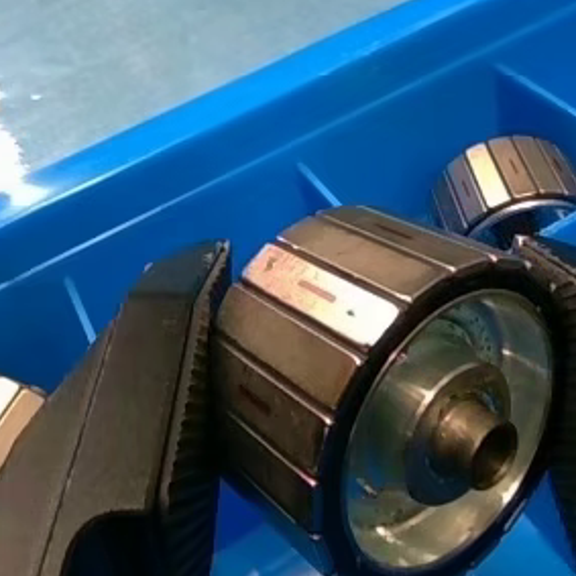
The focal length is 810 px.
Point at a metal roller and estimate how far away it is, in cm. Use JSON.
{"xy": [383, 361], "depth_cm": 7.0}
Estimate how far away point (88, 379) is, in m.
0.07
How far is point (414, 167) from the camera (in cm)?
18.5
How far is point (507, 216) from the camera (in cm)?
15.6
